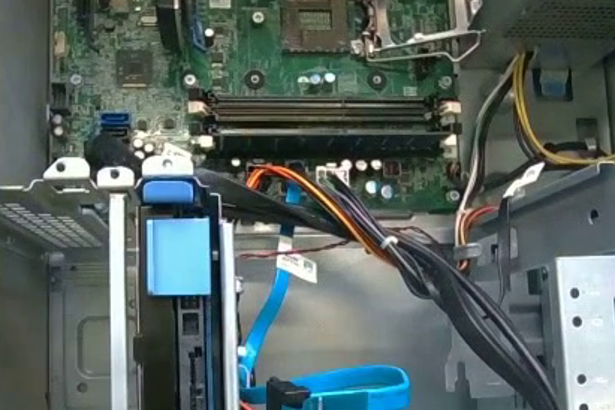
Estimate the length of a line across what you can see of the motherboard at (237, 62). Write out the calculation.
Actual size ≈ 24.3 cm
Endpoints: (53, 62), (454, 62)
Size in pixels = 454 - 53 = 401 px
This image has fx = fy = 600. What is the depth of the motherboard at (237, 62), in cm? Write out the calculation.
Depth = focal length · actual size / size in pixels = 600 · 24.3 / 401 = 36.4 cm
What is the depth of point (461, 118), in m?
0.374
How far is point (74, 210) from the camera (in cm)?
24.1
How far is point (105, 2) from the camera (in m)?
0.346
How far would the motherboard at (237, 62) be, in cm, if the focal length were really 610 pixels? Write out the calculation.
Depth = focal length · actual size / size in pixels = 610 · 24.3 / 401 = 37.0 cm
